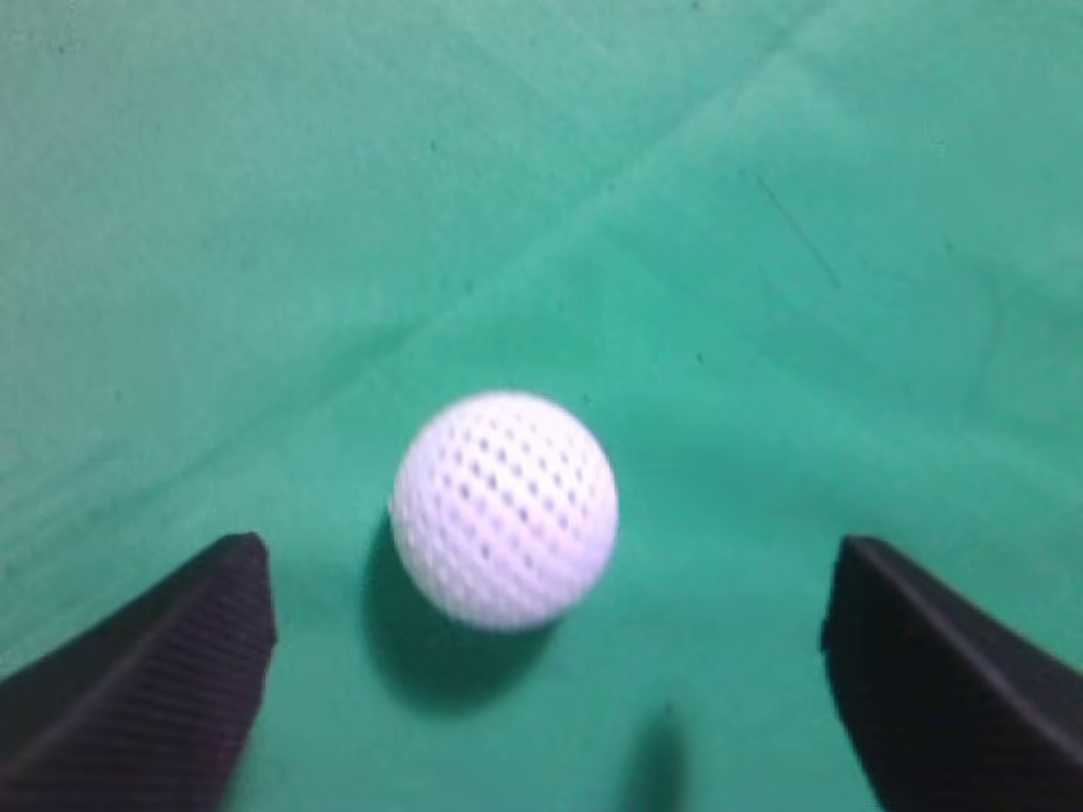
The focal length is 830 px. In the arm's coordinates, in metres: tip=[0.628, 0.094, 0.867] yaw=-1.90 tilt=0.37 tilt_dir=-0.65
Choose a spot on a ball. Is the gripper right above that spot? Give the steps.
Ball: at (505, 510)
Where the gripper would land: (547, 576)
Gap right in the picture ≈ -0.007 m
Gap up in the picture ≈ 0.011 m
Picture right, in the arm's axes = (cos(yaw), sin(yaw)) = (cos(-1.90), sin(-1.90)) = (-0.323, -0.946)
Picture up, in the arm's axes = (-sin(yaw), cos(yaw)) = (0.946, -0.323)
Move = gap right · picture right + gap up · picture up = -0.007 · (-0.323, -0.946) + 0.011 · (0.946, -0.323) = (0.013, 0.003) m
Goal = tip + move = (0.628, 0.094) + (0.013, 0.003) = (0.641, 0.097) m
Length of the move = √(0.013² + 0.003²) = 0.013 m
Lined up (within 0.02 m)? 0.013 < 0.02, so yes
